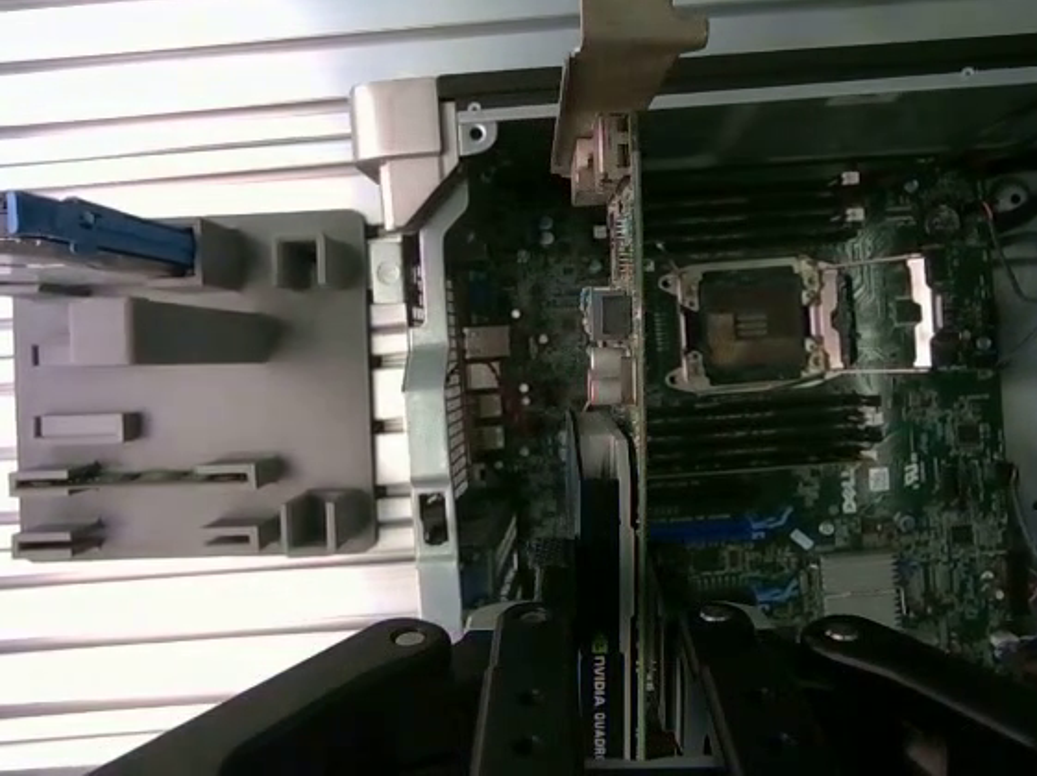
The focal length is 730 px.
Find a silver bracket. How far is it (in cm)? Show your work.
Pixel: (403, 133)
Opposite edges: (400, 81), (413, 225)
Span in the image = √((413 - 400)² + (225 - 81)²) = 145 px
True span ≈ 5.4 cm
Depth = focal length · true span / span in the image = 730 · 5.4 / 145 = 27.2 cm
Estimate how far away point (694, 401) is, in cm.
42.0
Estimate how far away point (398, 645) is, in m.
0.098
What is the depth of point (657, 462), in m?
0.419
